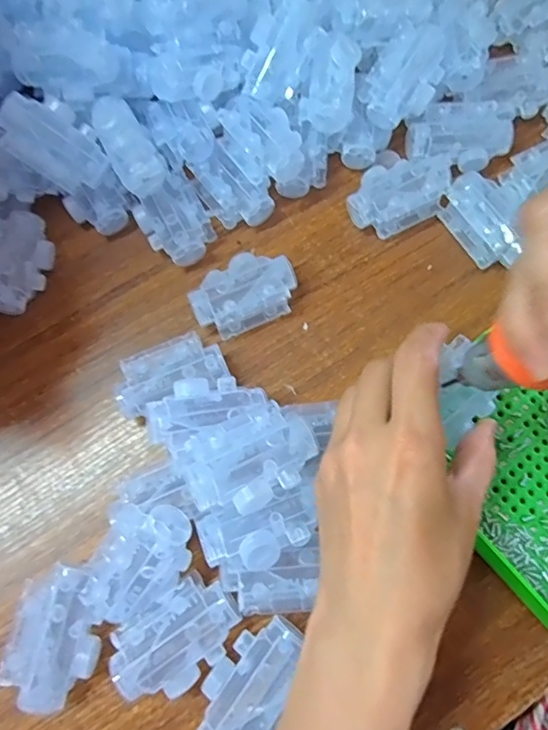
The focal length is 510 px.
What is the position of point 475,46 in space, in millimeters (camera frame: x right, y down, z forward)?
(140, -221, 352)

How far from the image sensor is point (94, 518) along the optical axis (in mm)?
316

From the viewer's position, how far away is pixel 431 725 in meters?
0.283

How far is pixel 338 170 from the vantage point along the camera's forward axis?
37.9 cm

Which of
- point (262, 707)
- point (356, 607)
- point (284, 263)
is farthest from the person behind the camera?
point (284, 263)

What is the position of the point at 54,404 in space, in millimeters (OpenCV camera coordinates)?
(-145, 26, 335)

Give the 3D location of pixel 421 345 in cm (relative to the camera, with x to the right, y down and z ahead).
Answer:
(6.8, -0.9, 23.8)

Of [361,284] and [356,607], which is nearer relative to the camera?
[356,607]

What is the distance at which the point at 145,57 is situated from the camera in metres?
0.345

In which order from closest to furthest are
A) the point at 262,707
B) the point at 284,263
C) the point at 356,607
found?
the point at 356,607
the point at 262,707
the point at 284,263

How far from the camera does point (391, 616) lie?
0.682 ft

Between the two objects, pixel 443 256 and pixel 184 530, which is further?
pixel 443 256

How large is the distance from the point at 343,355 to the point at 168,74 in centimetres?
21.5

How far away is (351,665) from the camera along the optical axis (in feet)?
0.690

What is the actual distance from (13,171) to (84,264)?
0.077 metres

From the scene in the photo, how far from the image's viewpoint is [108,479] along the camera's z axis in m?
0.323

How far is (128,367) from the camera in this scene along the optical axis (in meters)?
0.313

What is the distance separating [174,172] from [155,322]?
0.107 meters

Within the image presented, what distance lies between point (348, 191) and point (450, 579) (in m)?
0.270

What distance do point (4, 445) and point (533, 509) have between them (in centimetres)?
32.5

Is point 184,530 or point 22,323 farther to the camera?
point 22,323

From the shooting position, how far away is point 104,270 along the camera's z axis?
365 mm

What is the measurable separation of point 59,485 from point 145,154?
0.217 m
